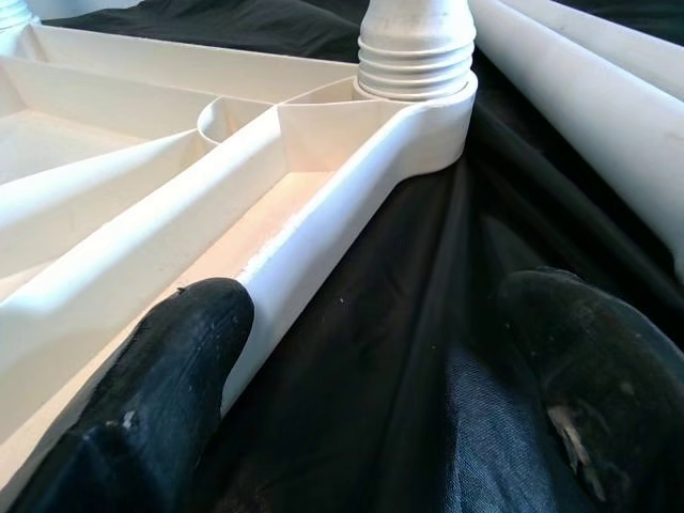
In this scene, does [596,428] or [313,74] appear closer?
[596,428]

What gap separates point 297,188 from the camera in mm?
185

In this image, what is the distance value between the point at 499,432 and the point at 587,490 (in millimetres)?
29

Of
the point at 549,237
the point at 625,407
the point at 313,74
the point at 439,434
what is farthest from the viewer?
the point at 313,74

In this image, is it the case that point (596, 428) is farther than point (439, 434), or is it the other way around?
point (439, 434)

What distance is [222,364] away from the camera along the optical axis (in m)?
0.077

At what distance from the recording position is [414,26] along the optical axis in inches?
6.33

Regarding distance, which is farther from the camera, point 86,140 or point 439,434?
point 86,140

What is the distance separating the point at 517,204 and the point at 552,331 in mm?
105

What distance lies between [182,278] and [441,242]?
0.092 meters

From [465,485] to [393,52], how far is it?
0.482 feet

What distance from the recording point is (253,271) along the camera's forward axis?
10.3cm

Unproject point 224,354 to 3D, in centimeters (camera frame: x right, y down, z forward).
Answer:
(-2.1, 1.9, 7.8)

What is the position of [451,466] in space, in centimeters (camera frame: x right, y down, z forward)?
(2.5, 4.8, 9.6)

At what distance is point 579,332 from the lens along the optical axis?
0.073 meters

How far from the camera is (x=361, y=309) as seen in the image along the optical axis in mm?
138

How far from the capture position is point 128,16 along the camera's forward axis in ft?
1.320

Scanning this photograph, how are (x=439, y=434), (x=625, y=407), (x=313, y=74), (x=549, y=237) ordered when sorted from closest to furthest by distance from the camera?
1. (x=625, y=407)
2. (x=439, y=434)
3. (x=549, y=237)
4. (x=313, y=74)

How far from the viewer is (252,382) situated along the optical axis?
0.381 ft

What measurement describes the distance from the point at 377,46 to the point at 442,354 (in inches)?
4.73

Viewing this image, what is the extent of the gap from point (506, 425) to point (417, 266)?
64 millimetres

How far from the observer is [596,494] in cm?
6.7

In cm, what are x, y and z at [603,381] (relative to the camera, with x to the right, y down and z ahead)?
(4.1, 2.1, 6.8)
